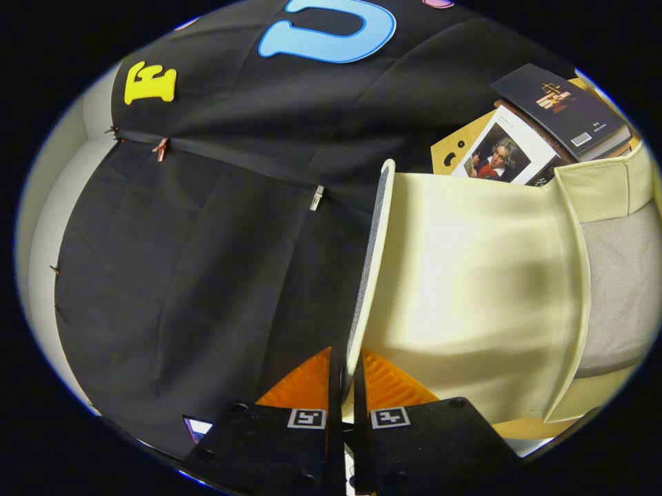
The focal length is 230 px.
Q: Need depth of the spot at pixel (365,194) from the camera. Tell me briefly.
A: The spot at pixel (365,194) has a depth from the camera of 82.2 centimetres.
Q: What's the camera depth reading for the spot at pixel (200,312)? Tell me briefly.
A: The depth of the spot at pixel (200,312) is 57.7 centimetres.
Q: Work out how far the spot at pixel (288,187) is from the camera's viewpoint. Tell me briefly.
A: From where the picture was taken, the spot at pixel (288,187) is about 80.8 centimetres away.
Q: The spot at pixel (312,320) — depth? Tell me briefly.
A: Relative to the camera, the spot at pixel (312,320) sits at a depth of 70.7 centimetres.
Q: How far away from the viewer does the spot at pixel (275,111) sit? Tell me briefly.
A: The depth of the spot at pixel (275,111) is 56.9 centimetres.
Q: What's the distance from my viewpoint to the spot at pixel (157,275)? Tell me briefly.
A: From where the picture was taken, the spot at pixel (157,275) is about 55.1 centimetres away.
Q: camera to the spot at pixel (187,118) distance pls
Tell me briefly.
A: The estimated depth of the spot at pixel (187,118) from the camera is 56.7 centimetres.
